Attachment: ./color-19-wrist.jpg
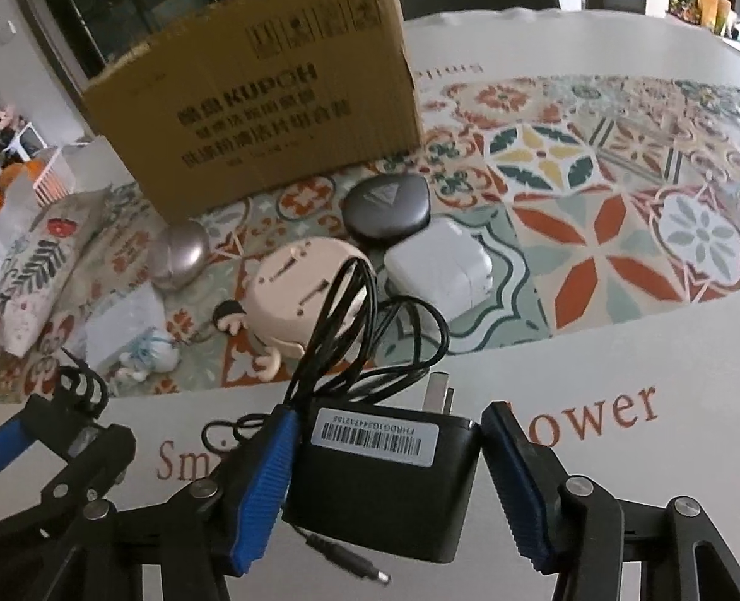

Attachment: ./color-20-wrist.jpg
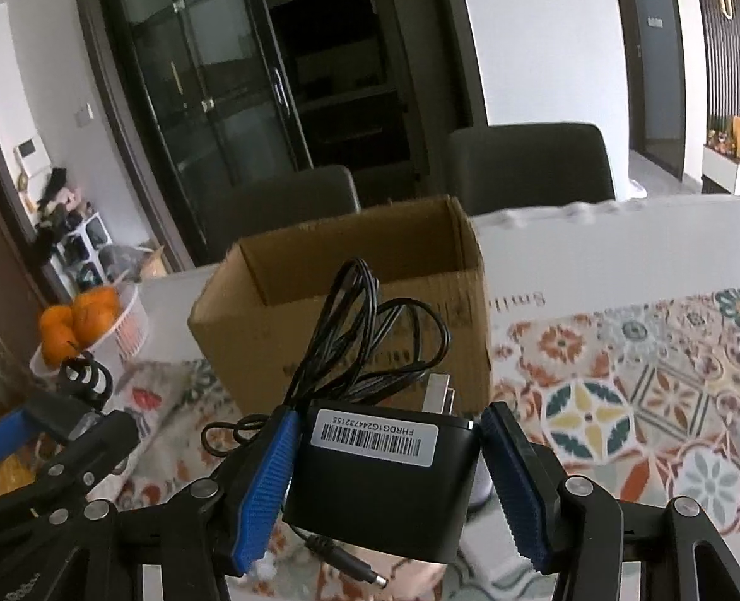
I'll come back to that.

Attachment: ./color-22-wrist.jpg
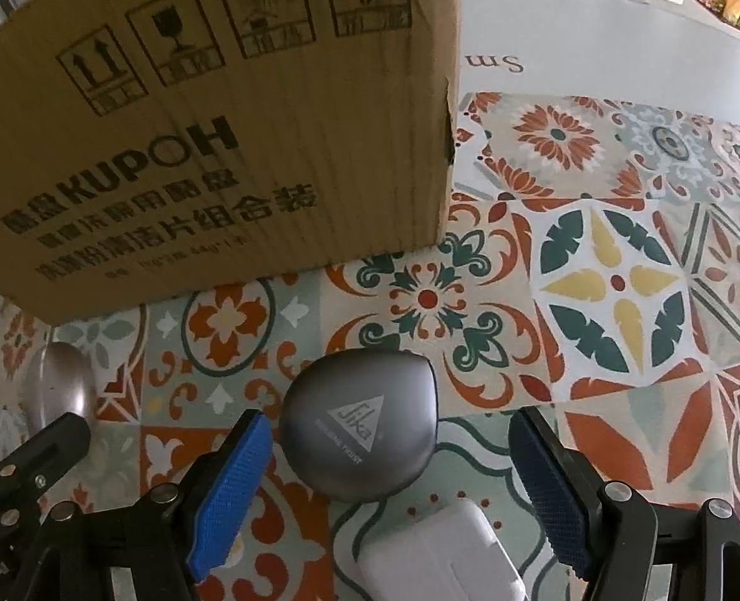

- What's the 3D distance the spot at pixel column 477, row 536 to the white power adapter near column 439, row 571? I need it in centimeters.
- 1.6 centimeters
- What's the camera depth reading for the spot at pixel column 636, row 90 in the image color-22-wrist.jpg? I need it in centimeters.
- 21.2 centimeters
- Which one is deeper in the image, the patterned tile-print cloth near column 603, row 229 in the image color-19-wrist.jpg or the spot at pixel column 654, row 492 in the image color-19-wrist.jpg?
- the patterned tile-print cloth near column 603, row 229 in the image color-19-wrist.jpg
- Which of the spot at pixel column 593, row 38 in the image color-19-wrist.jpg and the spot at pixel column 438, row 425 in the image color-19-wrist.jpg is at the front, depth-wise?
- the spot at pixel column 438, row 425 in the image color-19-wrist.jpg
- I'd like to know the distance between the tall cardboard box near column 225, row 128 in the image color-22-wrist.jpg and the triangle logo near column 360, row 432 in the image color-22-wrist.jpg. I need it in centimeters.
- 9.9 centimeters
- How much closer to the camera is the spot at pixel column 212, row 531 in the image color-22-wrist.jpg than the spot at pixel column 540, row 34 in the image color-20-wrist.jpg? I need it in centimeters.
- 98.6 centimeters
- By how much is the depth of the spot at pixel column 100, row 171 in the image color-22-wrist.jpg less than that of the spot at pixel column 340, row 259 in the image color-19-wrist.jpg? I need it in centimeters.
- 10.7 centimeters
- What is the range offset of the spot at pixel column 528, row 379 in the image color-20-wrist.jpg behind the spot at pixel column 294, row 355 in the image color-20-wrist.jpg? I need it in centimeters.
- 6.1 centimeters
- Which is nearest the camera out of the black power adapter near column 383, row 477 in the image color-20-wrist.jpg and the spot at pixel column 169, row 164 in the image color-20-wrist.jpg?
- the black power adapter near column 383, row 477 in the image color-20-wrist.jpg
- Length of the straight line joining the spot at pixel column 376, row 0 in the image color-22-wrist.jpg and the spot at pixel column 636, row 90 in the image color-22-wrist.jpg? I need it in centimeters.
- 26.6 centimeters
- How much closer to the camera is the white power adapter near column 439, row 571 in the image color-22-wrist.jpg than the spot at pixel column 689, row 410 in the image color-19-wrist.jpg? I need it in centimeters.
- 4.3 centimeters
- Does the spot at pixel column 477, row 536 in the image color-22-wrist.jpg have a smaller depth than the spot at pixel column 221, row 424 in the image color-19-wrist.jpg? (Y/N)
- Y
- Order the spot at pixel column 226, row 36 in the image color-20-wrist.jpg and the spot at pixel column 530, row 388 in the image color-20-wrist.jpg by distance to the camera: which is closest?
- the spot at pixel column 530, row 388 in the image color-20-wrist.jpg
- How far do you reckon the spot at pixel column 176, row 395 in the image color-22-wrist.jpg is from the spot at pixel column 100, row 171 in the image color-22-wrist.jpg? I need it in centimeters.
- 10.6 centimeters
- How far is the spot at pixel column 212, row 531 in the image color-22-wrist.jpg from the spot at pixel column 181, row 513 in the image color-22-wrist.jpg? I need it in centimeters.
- 0.7 centimeters
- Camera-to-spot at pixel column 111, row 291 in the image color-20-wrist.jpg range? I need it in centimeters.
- 63.0 centimeters
